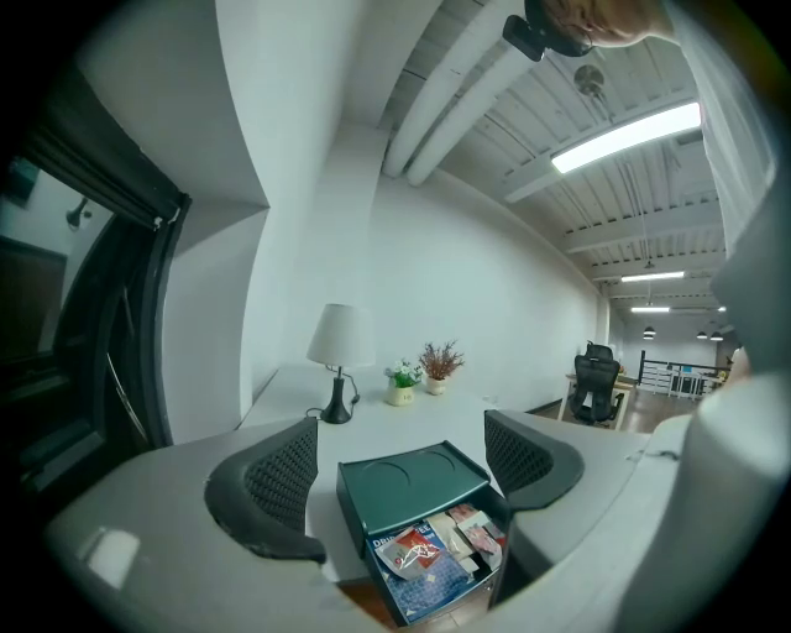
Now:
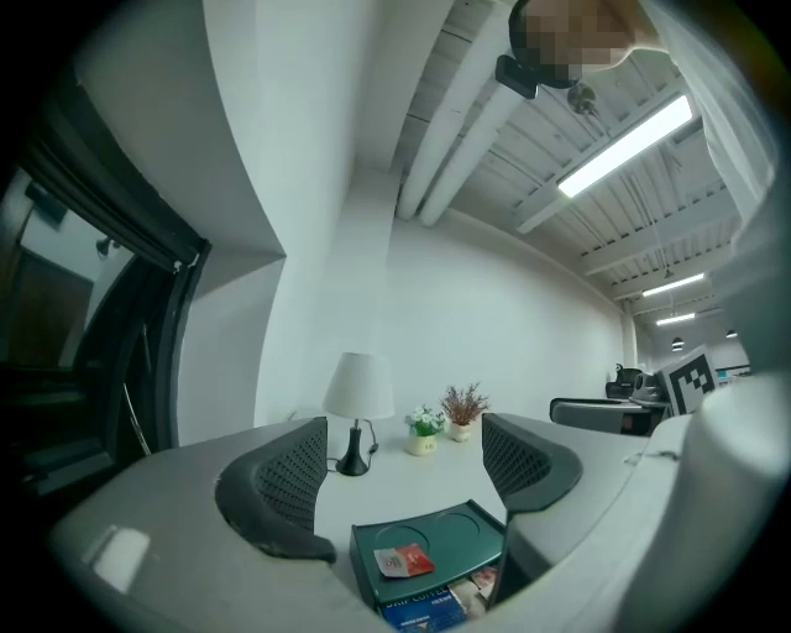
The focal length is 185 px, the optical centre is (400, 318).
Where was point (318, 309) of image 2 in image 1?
[299, 266]
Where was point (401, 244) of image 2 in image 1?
[385, 201]
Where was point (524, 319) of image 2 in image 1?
[503, 287]
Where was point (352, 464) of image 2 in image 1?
[336, 412]
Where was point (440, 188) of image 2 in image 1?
[430, 147]
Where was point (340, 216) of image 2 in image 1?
[323, 170]
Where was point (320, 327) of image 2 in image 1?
[301, 284]
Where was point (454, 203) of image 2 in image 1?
[443, 164]
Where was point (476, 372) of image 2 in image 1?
[452, 331]
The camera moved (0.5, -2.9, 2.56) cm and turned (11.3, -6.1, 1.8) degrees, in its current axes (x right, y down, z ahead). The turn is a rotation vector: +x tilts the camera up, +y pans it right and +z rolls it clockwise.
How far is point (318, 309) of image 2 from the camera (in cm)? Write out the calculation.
Same point in image 1: (299, 266)
Lens distortion: too large to triangulate
Depth by eye: about 104.5 cm
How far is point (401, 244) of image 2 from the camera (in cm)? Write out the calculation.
Same point in image 1: (385, 201)
Lens distortion: too large to triangulate
Depth by eye: about 153.3 cm
